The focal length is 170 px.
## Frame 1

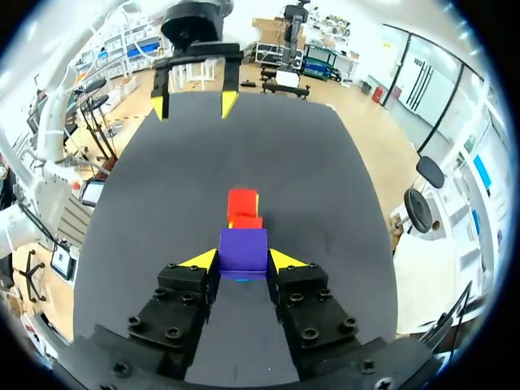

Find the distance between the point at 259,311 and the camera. about 21.2cm
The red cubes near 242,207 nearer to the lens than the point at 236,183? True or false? true
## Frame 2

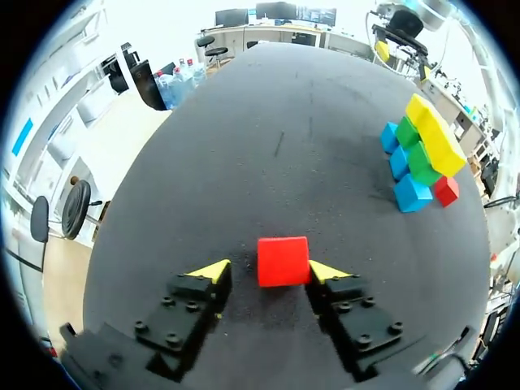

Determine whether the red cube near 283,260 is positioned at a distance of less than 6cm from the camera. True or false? false
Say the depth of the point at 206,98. about 23.7cm
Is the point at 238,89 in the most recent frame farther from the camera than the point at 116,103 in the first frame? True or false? false
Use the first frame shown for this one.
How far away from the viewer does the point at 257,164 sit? about 37.4cm
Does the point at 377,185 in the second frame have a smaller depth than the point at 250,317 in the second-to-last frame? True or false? true
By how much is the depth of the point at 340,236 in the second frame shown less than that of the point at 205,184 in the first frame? 20.0cm
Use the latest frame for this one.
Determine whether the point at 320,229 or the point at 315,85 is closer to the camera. the point at 320,229
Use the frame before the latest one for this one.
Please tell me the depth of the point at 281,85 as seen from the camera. about 187.3cm
